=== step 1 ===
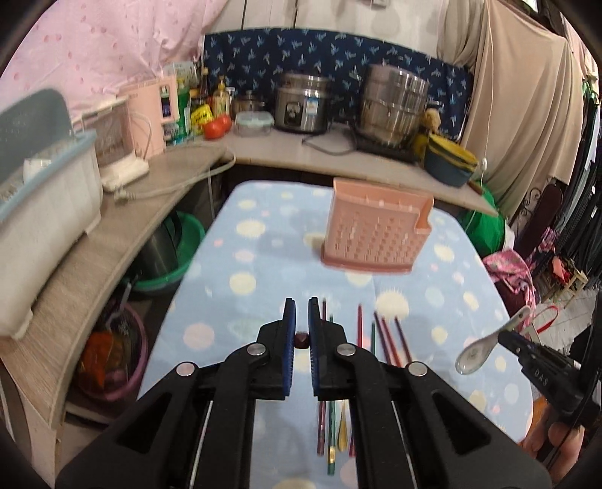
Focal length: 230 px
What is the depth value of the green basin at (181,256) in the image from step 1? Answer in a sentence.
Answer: It's roughly 70.9 cm from the lens.
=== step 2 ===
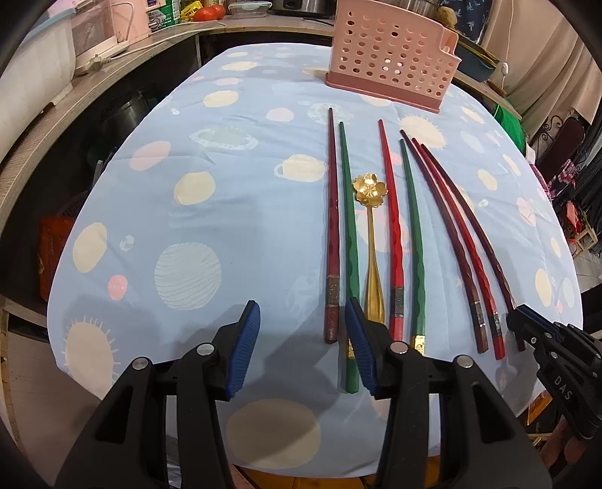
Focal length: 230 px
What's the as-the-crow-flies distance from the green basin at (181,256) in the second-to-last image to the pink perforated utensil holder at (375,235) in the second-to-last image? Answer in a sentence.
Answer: That's roughly 63.2 cm.
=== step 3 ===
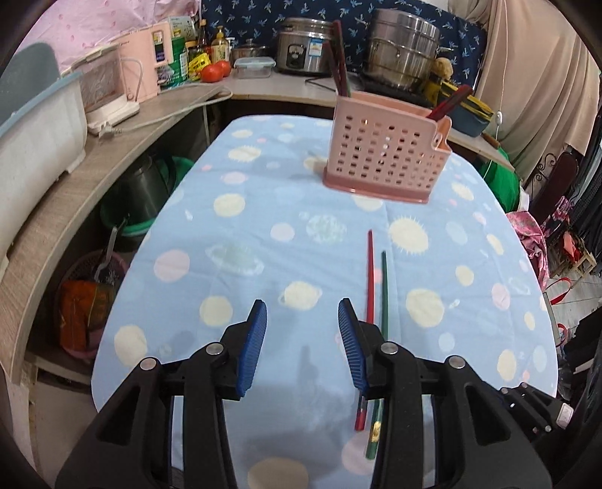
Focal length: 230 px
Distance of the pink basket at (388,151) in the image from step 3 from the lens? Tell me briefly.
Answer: Roughly 28.6 cm.
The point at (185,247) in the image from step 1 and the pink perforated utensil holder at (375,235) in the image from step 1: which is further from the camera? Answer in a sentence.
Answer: That's the point at (185,247) in the image from step 1.
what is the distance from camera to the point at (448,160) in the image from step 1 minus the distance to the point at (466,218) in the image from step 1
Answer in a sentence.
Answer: That's about -18.7 cm.
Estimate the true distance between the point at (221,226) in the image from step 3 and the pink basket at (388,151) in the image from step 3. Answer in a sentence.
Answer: My estimate is 24.7 cm.
